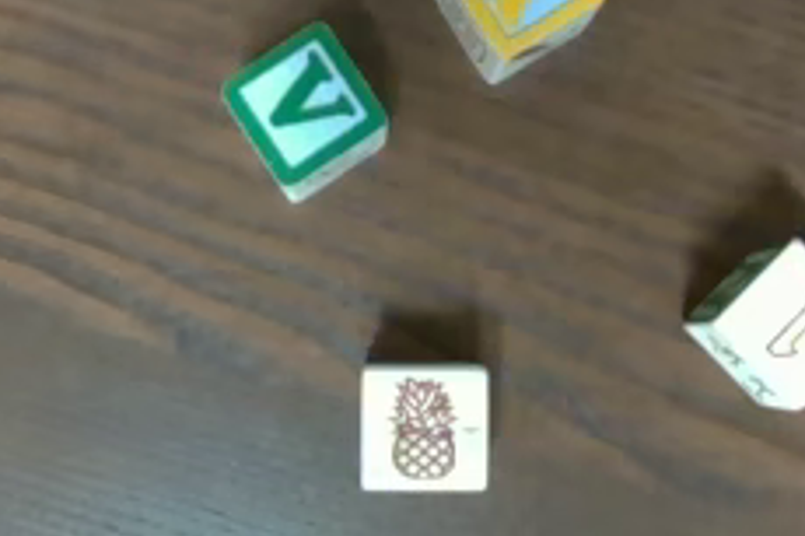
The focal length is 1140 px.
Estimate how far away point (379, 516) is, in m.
0.303
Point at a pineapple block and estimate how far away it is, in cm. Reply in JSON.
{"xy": [425, 404], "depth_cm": 27.2}
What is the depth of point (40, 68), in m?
0.304
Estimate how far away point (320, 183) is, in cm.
29.5
